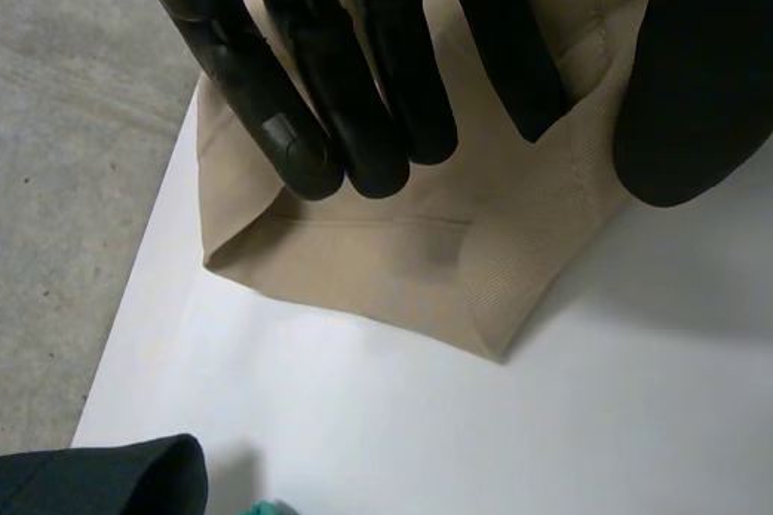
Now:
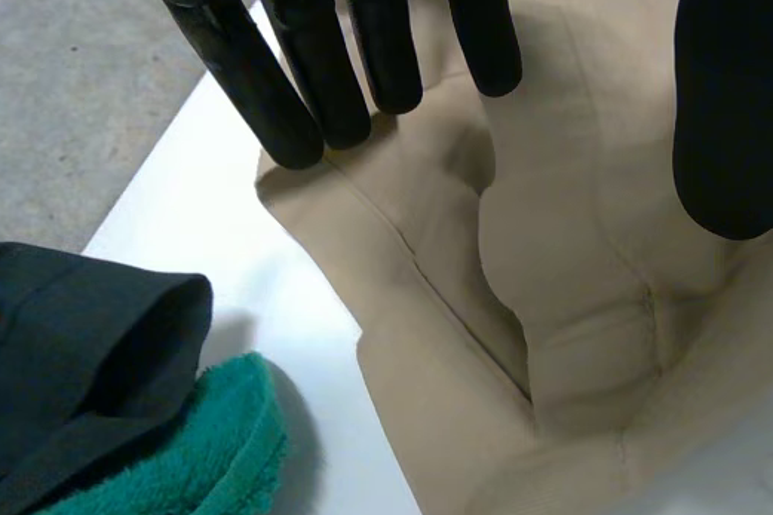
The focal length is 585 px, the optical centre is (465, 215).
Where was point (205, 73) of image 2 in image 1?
[168, 165]
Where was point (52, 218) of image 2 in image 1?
[53, 356]
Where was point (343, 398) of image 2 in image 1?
out of view
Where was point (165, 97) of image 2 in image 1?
[134, 201]
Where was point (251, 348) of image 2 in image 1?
[263, 494]
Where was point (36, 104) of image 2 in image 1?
[3, 247]
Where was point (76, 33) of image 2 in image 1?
[24, 164]
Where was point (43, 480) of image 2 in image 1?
out of view
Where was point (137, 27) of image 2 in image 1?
[85, 139]
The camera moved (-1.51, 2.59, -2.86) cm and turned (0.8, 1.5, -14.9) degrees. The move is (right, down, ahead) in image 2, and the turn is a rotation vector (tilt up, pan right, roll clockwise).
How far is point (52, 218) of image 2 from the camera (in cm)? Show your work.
Same point in image 1: (53, 356)
Lens distortion: small
Without the rotation = (53, 356) rotated by (-0.8, -1.5, 14.9) degrees = (5, 252)
Shift in x = 5 − 52 = -47 px
Pixels from centre = 5 − 465 = -460 px
Depth = (focal length × move right − pixels from centre × move ahead) / shift = (585 × (-1.51) − (-460) × (-2.86)) / (-47) = (-883.35 − 1315.6) / (-47) = -2198.95 / (-47) = 46.8 cm
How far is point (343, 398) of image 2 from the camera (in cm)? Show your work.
Same point in image 1: out of view, so can't triangulate
Depth ≈ 18.8 cm
